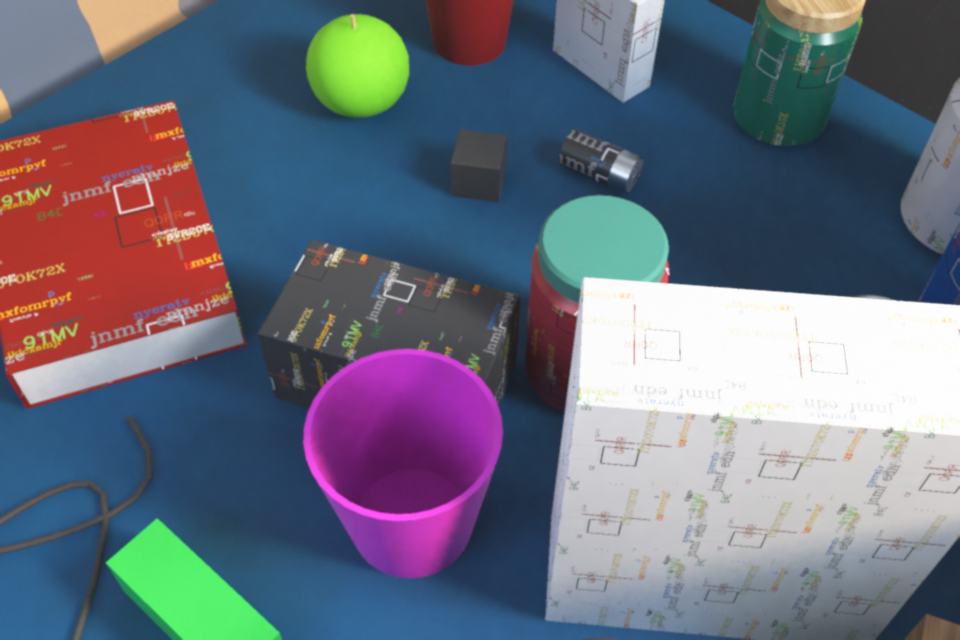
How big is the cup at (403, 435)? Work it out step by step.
True span ≈ 10.5 cm
Opposite edges: (358, 360), (467, 542)
Apparent span = sqrt((467 - 358)^2 + (542 - 360)^2) = 212 px
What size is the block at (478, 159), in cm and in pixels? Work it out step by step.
True span ≈ 4.3 cm
Opposite edges: (474, 198), (482, 132)
Apparent span = sqrt((482 - 474)^2 + (198 - 132)^2) = 66 px
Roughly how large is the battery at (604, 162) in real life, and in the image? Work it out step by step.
True span ≈ 5.3 cm
Opposite edges: (563, 145), (638, 177)
Apparent span = sqrt((638 - 563)^2 + (177 - 145)^2) = 82 px
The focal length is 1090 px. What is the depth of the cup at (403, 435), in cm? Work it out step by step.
Depth = focal length * true span / apparent span = 1090 * 10.5 / 212 = 54.0 cm
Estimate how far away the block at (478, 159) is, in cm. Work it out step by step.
Depth = focal length * true span / apparent span = 1090 * 4.3 / 66 = 71.0 cm
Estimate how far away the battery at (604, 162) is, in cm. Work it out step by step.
Depth = focal length * true span / apparent span = 1090 * 5.3 / 82 = 70.5 cm
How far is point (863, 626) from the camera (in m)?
0.516
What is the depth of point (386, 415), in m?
0.559
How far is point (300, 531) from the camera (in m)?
0.576
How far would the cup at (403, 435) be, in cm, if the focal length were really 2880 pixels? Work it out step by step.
Depth = focal length * true span / apparent span = 2880 * 10.5 / 212 = 142.6 cm
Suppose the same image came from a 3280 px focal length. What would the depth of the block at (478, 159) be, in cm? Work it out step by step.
Depth = focal length * true span / apparent span = 3280 * 4.3 / 66 = 213.7 cm
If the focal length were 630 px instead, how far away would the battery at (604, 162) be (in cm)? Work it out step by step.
Depth = focal length * true span / apparent span = 630 * 5.3 / 82 = 40.7 cm
